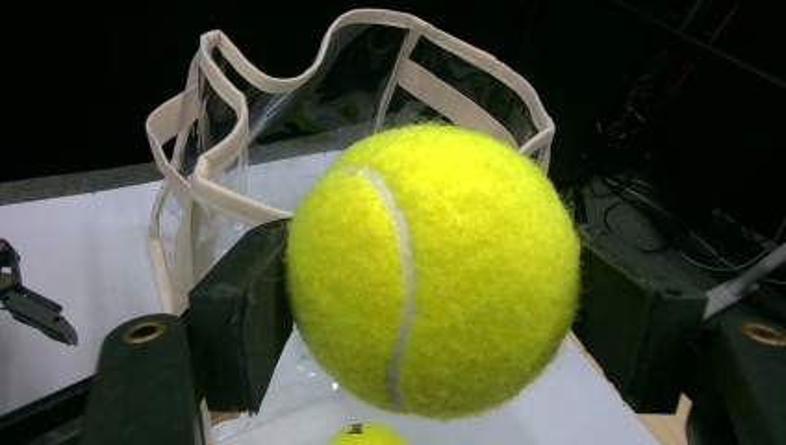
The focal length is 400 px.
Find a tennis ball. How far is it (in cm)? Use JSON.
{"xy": [432, 241], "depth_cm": 5.6}
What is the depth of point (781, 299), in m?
1.38
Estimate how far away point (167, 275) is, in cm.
35.5
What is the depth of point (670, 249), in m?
1.53
